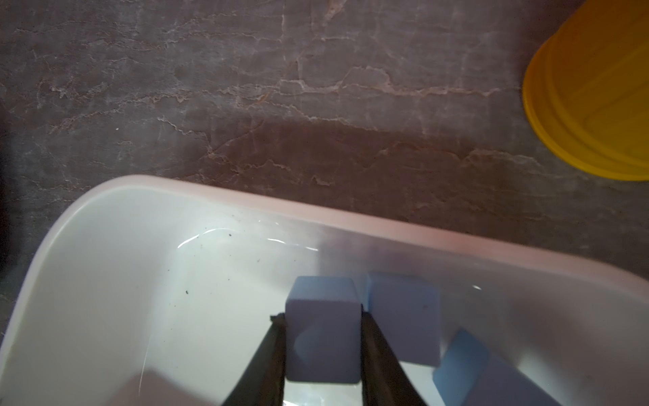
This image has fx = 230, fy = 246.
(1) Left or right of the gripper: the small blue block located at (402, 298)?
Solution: right
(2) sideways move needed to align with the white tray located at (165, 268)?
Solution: 10.2 centimeters to the left
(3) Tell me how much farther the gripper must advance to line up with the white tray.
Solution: roughly 5.1 centimeters
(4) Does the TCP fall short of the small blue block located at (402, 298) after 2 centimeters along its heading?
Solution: no
